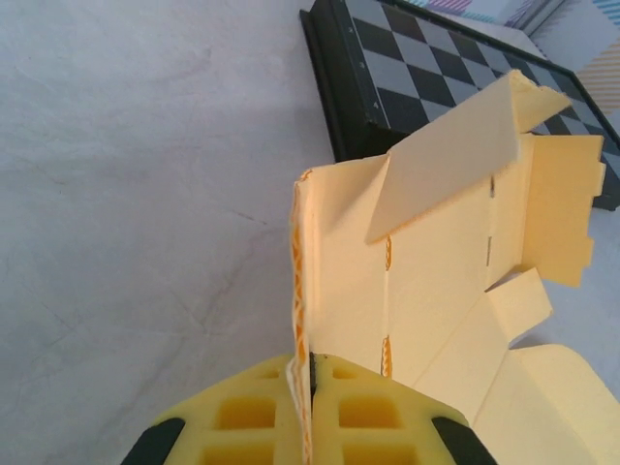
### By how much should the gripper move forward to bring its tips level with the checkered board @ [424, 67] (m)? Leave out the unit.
0.268

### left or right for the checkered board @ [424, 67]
right

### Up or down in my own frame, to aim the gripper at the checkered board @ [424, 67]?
up

